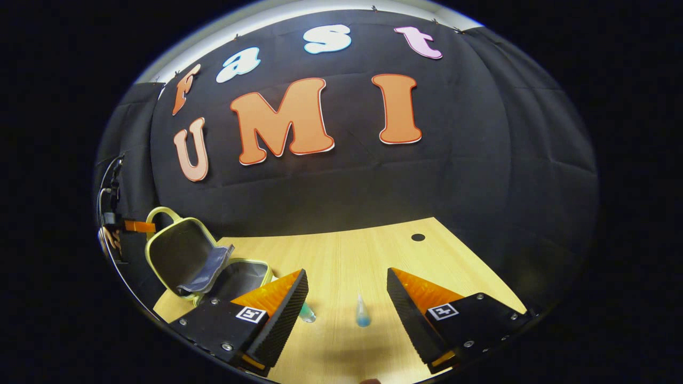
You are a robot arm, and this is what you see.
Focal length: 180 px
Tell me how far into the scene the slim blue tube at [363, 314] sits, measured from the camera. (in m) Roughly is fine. 0.29 meters
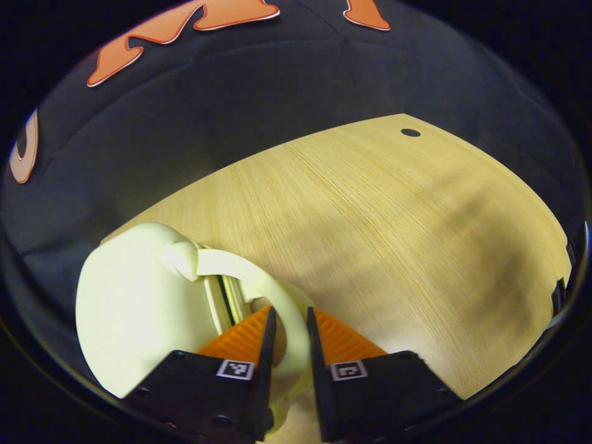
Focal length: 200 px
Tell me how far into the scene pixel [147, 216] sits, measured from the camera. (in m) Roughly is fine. 0.38 meters
